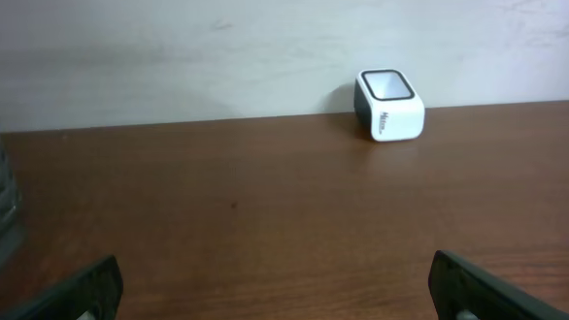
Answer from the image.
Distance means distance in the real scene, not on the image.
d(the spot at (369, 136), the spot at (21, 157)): 0.57 meters.
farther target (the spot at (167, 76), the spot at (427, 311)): The spot at (167, 76).
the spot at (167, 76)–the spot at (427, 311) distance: 0.54 meters.
